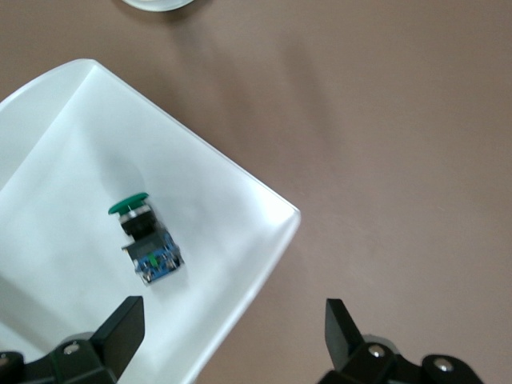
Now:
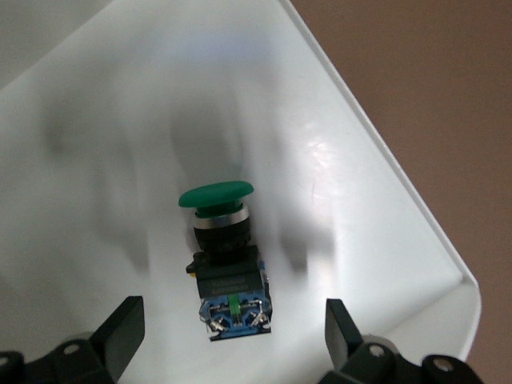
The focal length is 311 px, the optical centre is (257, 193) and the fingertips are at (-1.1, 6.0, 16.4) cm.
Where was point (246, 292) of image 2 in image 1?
[156, 250]
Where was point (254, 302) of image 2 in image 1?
[163, 255]
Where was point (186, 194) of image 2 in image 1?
[112, 208]
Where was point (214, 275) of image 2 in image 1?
[136, 245]
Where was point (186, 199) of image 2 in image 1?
[112, 210]
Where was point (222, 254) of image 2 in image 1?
[137, 233]
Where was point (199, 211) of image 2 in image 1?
[120, 214]
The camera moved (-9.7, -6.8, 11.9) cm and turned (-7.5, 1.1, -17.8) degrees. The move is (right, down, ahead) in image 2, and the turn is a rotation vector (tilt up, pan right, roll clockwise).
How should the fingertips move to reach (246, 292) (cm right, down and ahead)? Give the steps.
In image 1: (156, 250)
Lens distortion: small
Without the rotation = (156, 250) rotated by (7.5, -1.1, 17.8) degrees = (144, 175)
Shift in y = 175 - 292 = -117 px
Pixels from centre = 175 - 193 = -18 px
Depth = (focal length * move down - pixels from centre * move ahead) / shift = (311 * (-6.8) - (-18) * 11.9) / (-117) = (-2114.8 - (-214.2)) / (-117) = -1900.6 / (-117) = 16.2 cm
Right of the camera = (x - centre x) * depth / focal length = (246 - 257) * 16.2 / 311 = -0.6 cm
Down from the camera = (y - centre y) * depth / focal length = (292 - 193) * 16.2 / 311 = 5.2 cm
From the fingertips = (right, down, depth) - fingertips = (-0.6, 5.2, 16.2) - (-1.1, 6.0, 16.4) = (0.5, -0.8, -0.2) cm
Would closing now pinch that exact spot? yes
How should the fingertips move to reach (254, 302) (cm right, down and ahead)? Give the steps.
In image 1: (163, 255)
Lens distortion: small
Without the rotation = (163, 255) rotated by (7.5, -1.1, 17.8) degrees = (149, 182)
Shift in y = 182 - 302 = -120 px
Pixels from centre = 182 - 193 = -11 px
Depth = (focal length * move down - pixels from centre * move ahead) / shift = (311 * (-6.8) - (-11) * 11.9) / (-120) = (-2114.8 - (-130.9)) / (-120) = -1983.9 / (-120) = 16.5 cm
Right of the camera = (x - centre x) * depth / focal length = (254 - 257) * 16.5 / 311 = -0.2 cm
Down from the camera = (y - centre y) * depth / focal length = (302 - 193) * 16.5 / 311 = 5.8 cm
From the fingertips = (right, down, depth) - fingertips = (-0.2, 5.8, 16.5) - (-1.1, 6.0, 16.4) = (0.9, -0.2, 0.1) cm
Would closing now pinch that exact spot? yes
